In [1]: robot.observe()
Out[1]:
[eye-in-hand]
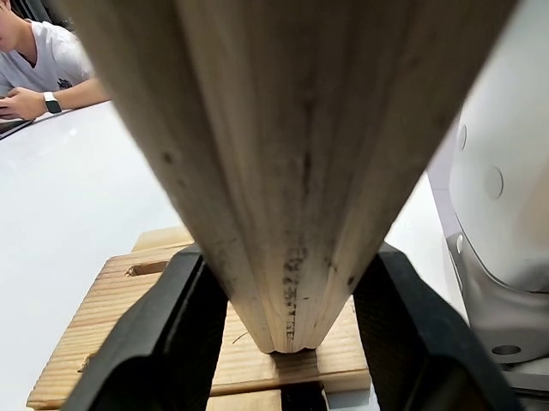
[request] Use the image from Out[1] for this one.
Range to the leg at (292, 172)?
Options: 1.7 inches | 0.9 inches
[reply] 1.7 inches
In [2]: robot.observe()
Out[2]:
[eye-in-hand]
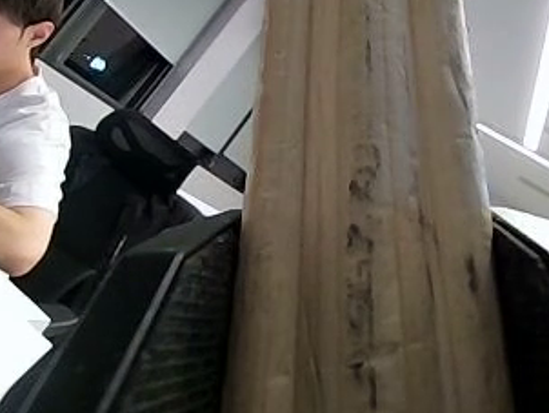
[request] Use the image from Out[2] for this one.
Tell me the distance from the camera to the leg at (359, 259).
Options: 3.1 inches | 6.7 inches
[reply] 3.1 inches
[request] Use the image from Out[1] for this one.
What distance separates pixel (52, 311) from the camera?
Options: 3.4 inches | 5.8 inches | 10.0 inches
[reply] 10.0 inches
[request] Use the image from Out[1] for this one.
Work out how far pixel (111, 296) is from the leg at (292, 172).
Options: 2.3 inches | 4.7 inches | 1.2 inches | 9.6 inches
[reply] 9.6 inches
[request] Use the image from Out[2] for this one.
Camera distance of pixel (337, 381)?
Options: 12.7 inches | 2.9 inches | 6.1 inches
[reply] 2.9 inches
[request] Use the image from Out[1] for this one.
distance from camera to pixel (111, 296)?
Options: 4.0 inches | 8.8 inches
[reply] 8.8 inches
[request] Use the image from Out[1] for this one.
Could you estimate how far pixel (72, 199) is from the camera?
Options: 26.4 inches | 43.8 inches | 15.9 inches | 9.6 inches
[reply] 15.9 inches
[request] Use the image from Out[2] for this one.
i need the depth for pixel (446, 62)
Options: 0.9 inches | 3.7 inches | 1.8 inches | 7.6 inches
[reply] 3.7 inches
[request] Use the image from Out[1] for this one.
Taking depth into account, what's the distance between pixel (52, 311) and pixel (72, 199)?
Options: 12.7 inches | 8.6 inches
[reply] 8.6 inches
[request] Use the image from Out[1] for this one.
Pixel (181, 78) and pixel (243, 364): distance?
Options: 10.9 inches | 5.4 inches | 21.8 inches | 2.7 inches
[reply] 5.4 inches
